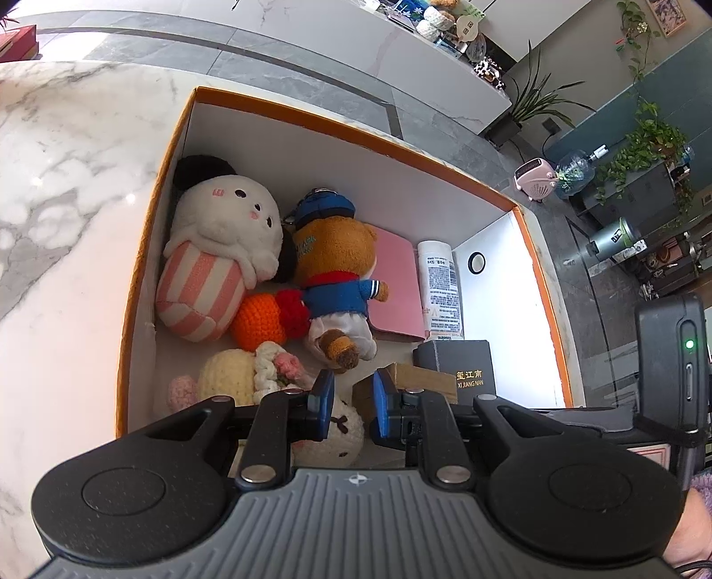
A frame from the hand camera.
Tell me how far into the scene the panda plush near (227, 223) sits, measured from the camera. 0.173 metres
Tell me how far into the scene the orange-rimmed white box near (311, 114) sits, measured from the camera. 0.181 metres
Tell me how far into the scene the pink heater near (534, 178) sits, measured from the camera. 1.587 metres
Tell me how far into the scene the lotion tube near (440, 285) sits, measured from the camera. 0.319 metres
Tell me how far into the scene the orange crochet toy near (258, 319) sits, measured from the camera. 0.196 metres
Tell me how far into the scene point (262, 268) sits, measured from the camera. 0.195 metres
